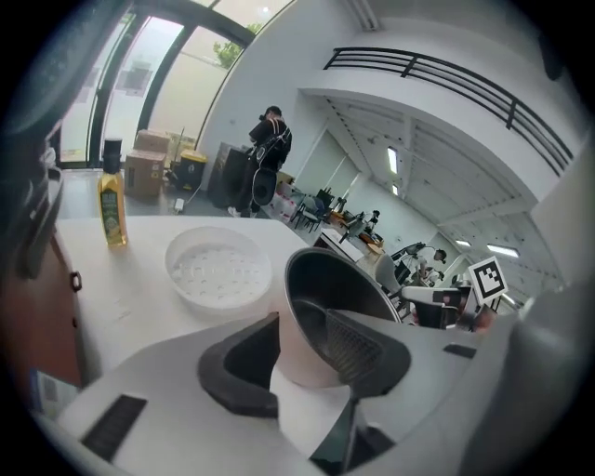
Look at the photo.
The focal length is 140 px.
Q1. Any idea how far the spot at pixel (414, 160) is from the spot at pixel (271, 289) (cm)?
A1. Looks like 370.6 centimetres.

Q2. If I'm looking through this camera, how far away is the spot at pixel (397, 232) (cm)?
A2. Roughly 477.0 centimetres from the viewpoint.

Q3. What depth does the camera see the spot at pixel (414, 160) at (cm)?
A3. Roughly 229.4 centimetres.

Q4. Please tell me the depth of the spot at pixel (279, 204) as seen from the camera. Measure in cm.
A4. About 251.8 centimetres.

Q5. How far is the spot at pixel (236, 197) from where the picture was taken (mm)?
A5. It's 1805 millimetres away.

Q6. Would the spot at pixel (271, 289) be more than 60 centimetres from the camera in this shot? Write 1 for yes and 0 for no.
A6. 0

